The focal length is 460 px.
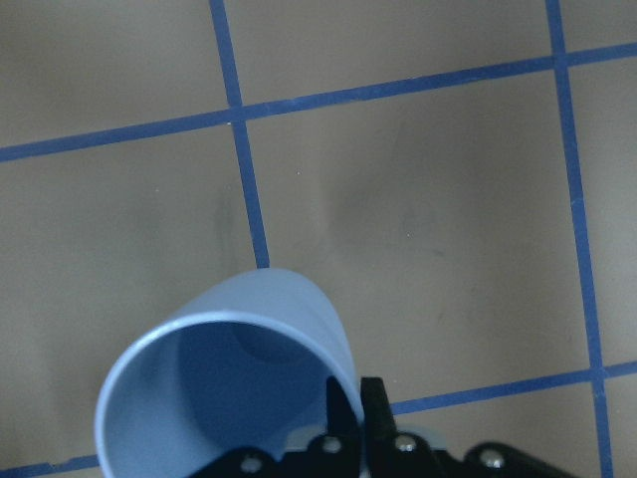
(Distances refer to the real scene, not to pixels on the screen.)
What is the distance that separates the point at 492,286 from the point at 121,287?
27.3 cm

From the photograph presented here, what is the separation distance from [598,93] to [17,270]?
44.0 centimetres

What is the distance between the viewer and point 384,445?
4.49 inches

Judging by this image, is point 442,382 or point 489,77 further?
point 442,382

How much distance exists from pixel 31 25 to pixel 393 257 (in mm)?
302

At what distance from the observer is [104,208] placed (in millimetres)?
332

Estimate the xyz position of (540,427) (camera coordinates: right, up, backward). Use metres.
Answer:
(0.170, -0.146, -0.357)

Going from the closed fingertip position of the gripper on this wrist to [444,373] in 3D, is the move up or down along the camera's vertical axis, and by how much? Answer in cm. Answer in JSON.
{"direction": "down", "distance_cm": 4.5}

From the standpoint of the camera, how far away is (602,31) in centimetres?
32.8

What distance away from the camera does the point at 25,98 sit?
12.73 inches

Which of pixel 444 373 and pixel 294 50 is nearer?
pixel 294 50

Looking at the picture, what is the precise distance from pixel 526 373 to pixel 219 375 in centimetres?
25.0

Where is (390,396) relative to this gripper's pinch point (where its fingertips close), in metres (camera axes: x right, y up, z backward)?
(0.041, -0.062, -0.192)

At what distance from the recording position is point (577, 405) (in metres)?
0.356

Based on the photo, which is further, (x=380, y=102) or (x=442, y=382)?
(x=442, y=382)

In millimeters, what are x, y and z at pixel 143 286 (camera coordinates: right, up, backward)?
(-129, -35, -339)

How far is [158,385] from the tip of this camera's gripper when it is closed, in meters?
0.074

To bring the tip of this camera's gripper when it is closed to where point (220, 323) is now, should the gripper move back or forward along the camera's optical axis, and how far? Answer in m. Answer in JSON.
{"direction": "forward", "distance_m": 0.068}

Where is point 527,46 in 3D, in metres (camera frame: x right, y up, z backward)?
(0.147, 0.137, -0.328)

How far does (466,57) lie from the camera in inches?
12.90

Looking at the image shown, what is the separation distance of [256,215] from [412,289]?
0.127 m

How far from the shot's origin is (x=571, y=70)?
1.084 feet

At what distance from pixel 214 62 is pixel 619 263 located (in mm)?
331

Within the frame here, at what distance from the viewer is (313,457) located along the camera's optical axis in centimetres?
10.9

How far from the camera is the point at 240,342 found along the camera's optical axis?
235 millimetres
